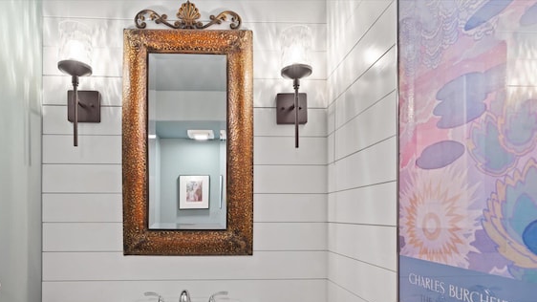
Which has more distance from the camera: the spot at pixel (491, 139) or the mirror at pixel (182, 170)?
The mirror at pixel (182, 170), I'd say.
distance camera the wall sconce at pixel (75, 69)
Depth: 159 cm.
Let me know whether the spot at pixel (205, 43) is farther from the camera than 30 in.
Yes.
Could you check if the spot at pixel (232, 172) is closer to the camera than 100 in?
Yes.
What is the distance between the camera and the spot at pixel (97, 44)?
Maybe 173 cm.
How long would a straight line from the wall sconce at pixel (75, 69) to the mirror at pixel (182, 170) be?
Estimated: 52 cm.
